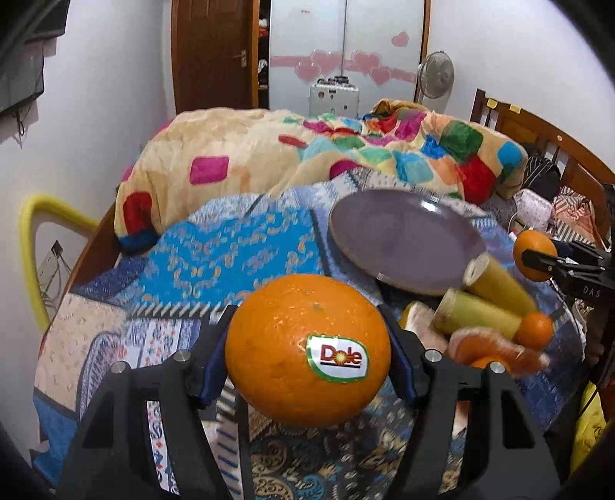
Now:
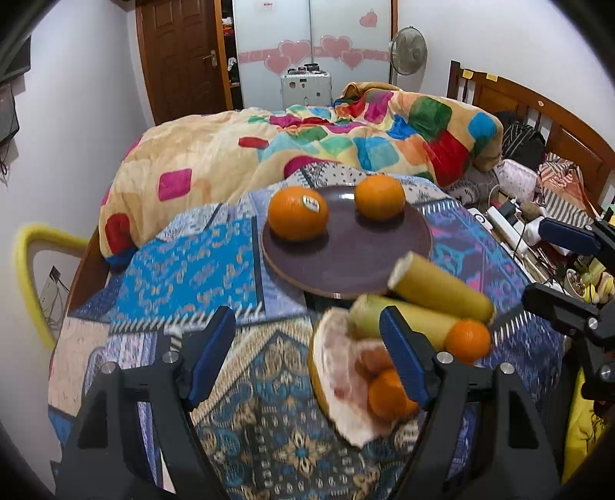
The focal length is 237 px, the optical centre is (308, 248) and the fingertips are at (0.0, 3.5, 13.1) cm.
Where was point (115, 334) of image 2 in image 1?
[139, 318]
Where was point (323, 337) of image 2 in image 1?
[414, 329]
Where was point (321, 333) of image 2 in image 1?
[412, 324]
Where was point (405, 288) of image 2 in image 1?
[482, 285]
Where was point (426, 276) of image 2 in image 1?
[500, 277]
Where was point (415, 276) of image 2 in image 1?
[492, 276]
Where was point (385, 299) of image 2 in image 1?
[467, 295]
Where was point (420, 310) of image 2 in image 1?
[494, 307]
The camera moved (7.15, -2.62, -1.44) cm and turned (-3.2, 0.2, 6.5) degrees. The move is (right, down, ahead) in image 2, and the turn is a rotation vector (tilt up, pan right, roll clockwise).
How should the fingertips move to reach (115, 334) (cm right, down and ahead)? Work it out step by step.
Same point in image 1: (139, 318)
Lens distortion: too large to triangulate
Depth by eye ≈ 19.2 cm
Right of the camera ≈ -22.3 cm
Down from the camera ≈ 10.0 cm
From the fingertips = (right, down, depth) − fingertips = (-22.3, 10.0, 19.2) − (0.0, 3.5, 13.1) = (-22.3, 6.5, 6.1) cm
Would the fingertips close on that exact spot? no
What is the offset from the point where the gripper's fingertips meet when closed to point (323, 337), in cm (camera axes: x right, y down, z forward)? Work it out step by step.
Same point in image 1: (414, 329)
Lens distortion: too large to triangulate
Depth by eye ≈ 17.2 cm
Right of the camera ≈ 1.2 cm
Down from the camera ≈ 6.9 cm
From the fingertips = (right, down, depth) − fingertips = (1.2, 6.9, 17.2) − (0.0, 3.5, 13.1) = (1.2, 3.4, 4.1) cm
Would the fingertips close on that exact spot? no
